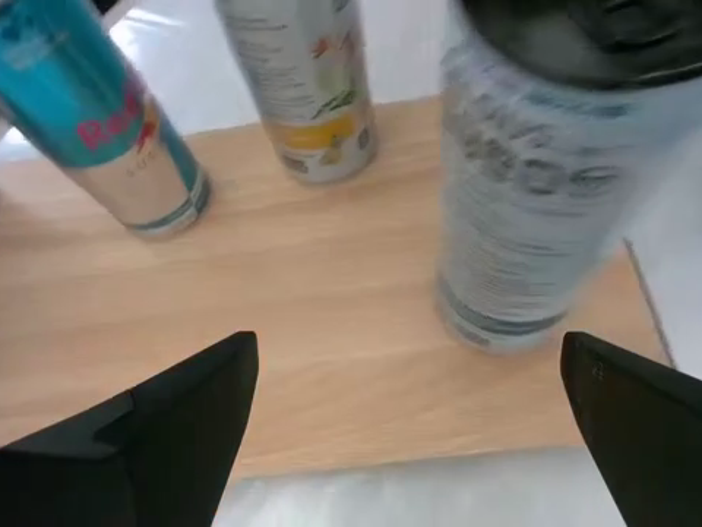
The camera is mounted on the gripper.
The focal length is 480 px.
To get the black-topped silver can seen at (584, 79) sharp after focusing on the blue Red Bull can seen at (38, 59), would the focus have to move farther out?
no
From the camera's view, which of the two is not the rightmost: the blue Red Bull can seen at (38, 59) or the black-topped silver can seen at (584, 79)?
the blue Red Bull can
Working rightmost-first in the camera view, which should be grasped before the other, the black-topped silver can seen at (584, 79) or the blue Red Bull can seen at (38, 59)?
the black-topped silver can
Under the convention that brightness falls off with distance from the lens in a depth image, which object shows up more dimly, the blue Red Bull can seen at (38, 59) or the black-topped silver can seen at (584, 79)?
the blue Red Bull can
